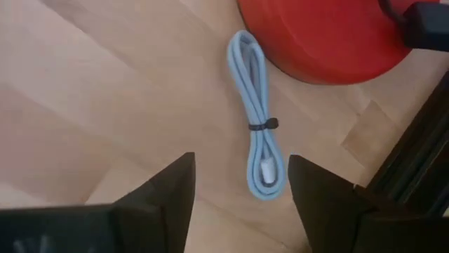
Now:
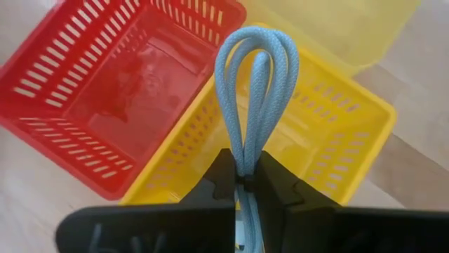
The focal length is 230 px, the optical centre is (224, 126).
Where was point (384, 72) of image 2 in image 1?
out of view
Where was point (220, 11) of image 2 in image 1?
out of view
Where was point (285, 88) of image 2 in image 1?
moved
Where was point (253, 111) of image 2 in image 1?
moved
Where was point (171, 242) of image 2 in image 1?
on the gripper
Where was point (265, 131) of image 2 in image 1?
moved
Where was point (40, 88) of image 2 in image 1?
out of view
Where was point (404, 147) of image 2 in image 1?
out of view
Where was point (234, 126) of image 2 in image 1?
moved
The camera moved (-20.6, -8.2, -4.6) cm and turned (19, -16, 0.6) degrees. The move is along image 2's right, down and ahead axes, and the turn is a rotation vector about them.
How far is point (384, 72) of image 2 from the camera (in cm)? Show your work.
In image 1: out of view, so can't triangulate
Estimated depth ≈ 21.4 cm
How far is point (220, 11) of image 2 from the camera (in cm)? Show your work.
In image 1: out of view, so can't triangulate
Estimated depth ≈ 16.8 cm
